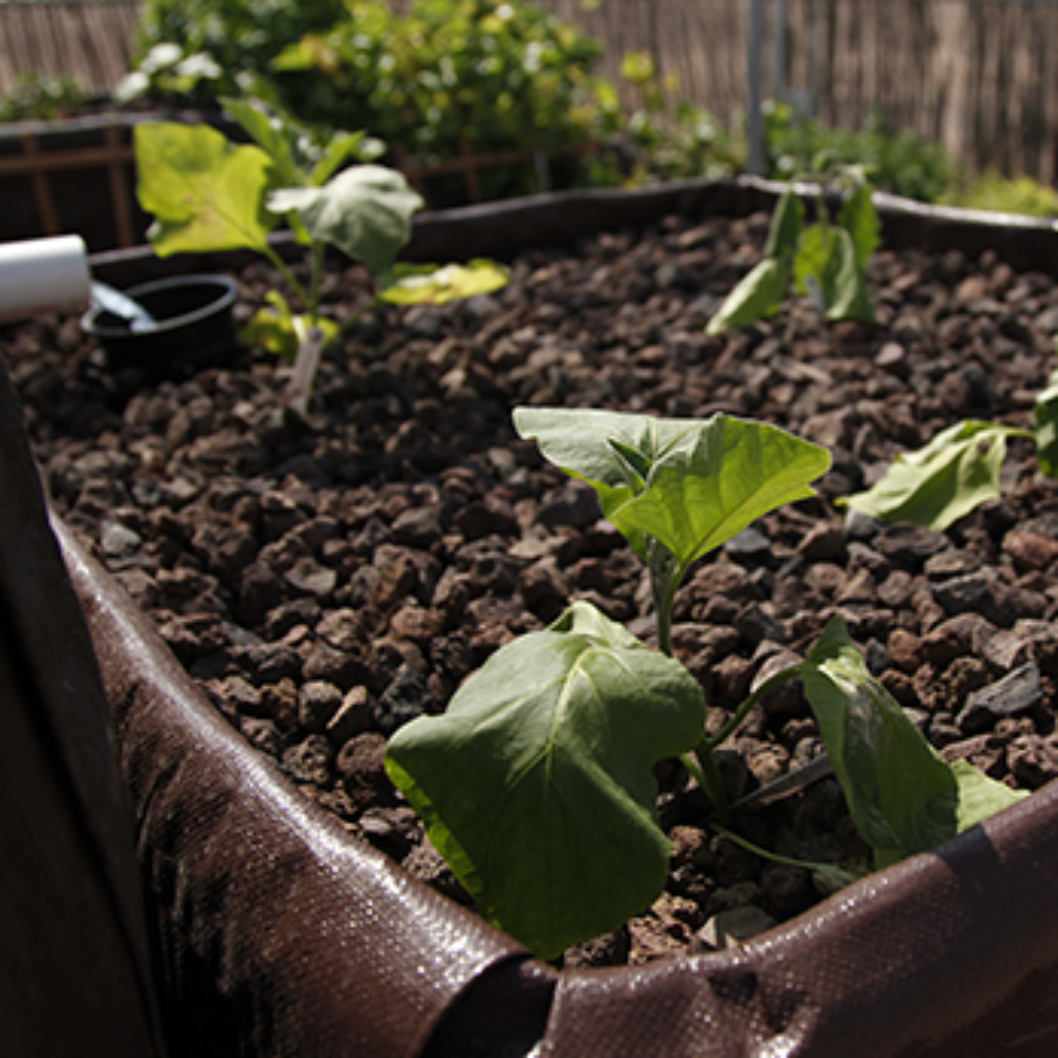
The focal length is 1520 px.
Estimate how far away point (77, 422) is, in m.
1.026
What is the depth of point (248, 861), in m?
0.516
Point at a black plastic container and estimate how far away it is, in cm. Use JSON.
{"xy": [175, 327], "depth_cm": 106.5}
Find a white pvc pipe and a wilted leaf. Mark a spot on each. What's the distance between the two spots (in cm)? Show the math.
White pvc pipe: pixel (32, 278), depth ≈ 99.9 cm
Wilted leaf: pixel (888, 757), depth ≈ 58.3 cm
Difference across the image ≈ 56.2 cm
Depth difference = 99.9 - 58.3 = 41.6 cm
Distance = sqrt(difference across the image^2 + depth difference^2) = sqrt(56.2^2 + 41.6^2) = 69.9 cm
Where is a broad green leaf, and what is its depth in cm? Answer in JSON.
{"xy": [553, 779], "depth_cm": 53.5}
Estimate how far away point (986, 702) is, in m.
0.700
